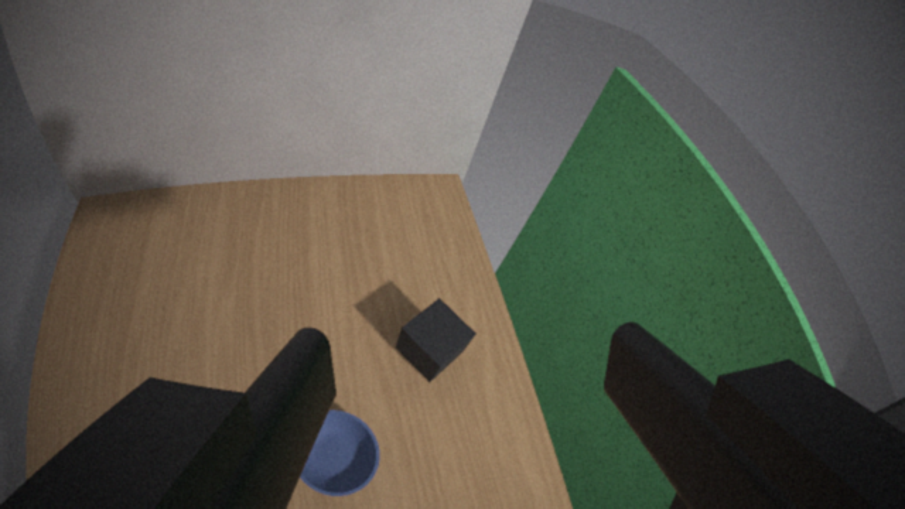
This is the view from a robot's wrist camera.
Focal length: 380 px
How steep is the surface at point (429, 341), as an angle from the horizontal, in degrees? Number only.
1
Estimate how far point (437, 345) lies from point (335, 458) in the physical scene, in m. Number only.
0.138
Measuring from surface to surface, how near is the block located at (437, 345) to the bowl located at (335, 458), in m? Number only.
0.077
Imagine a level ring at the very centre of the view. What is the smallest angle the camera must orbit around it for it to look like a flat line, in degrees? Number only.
51
